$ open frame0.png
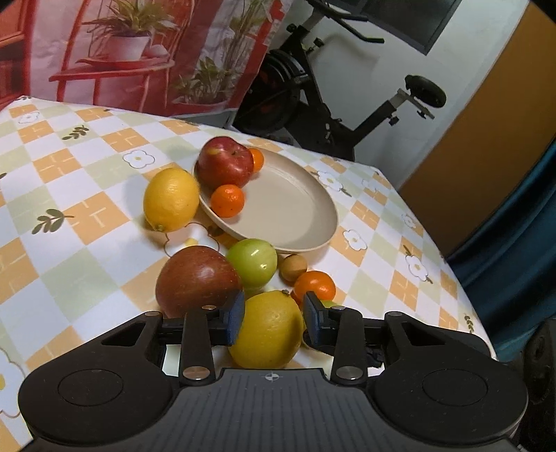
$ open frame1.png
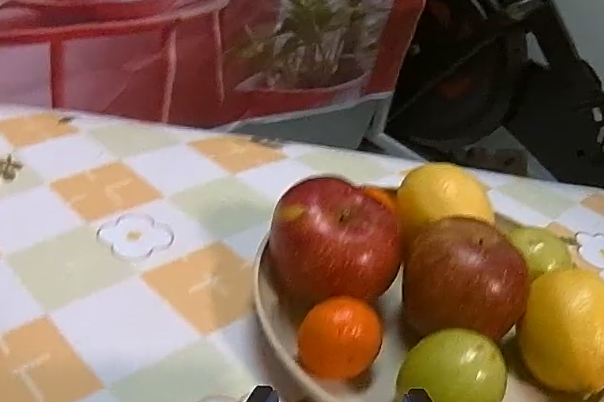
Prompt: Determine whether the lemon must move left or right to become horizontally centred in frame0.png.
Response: right

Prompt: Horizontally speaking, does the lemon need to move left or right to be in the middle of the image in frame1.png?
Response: left

